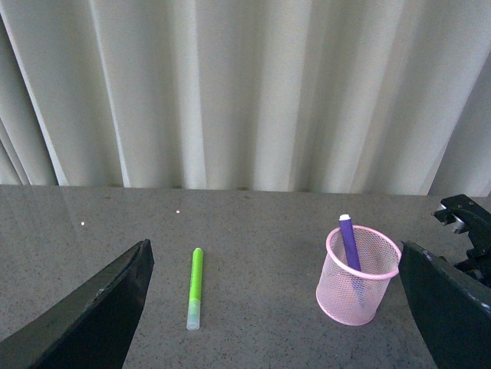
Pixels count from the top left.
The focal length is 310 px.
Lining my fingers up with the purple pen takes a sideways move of 118 millimetres to the right.
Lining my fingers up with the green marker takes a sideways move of 80 millimetres to the left.
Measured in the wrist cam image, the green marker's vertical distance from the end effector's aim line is 256 millimetres down.
